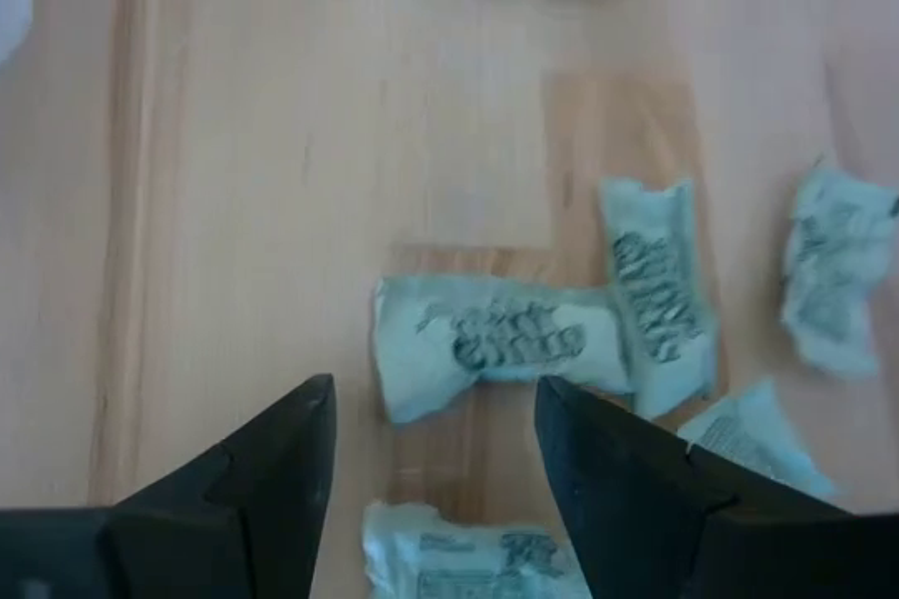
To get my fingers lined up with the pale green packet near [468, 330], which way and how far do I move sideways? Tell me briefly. Should be 0.7 cm right.
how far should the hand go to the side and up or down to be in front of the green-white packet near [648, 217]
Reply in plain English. 5.2 cm right and 3.1 cm up to line up with the green-white packet near [648, 217].
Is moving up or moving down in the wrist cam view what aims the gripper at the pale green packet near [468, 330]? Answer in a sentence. I'd say up.
